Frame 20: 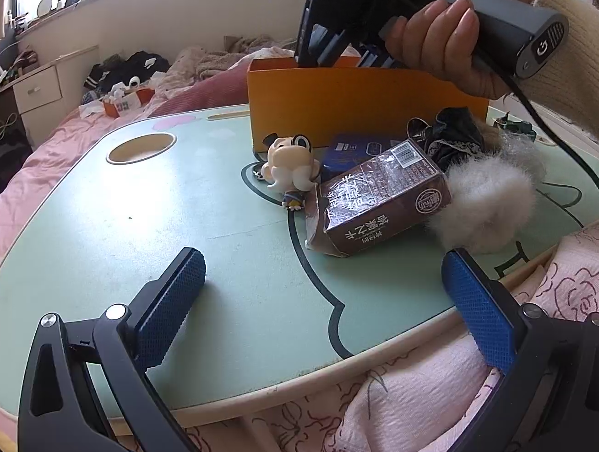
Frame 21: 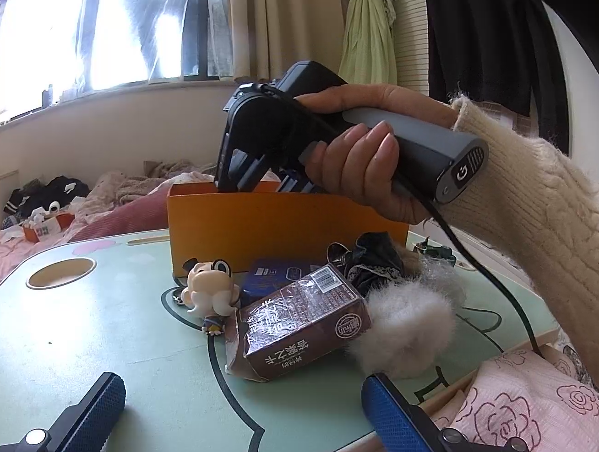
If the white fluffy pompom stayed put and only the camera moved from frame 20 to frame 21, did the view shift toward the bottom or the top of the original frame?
the top

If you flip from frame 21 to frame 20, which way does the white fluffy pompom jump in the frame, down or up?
up

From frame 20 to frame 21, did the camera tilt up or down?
up

